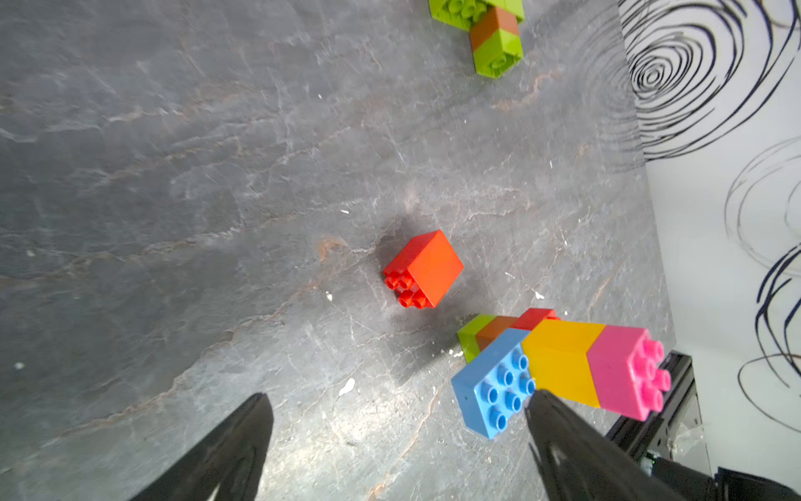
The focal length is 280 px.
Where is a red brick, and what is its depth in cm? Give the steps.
Pixel: (422, 271)
Opposite edges: (399, 300), (450, 244)
Apparent size = √((450 - 399)² + (300 - 244)²) = 76 px
Real size ≈ 5.0 cm
Distance = focal length · real size / apparent size = 280 · 5.0 / 76 = 18.4 cm
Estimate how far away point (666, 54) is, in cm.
52.4
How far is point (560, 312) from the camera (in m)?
0.317
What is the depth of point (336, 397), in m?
0.172
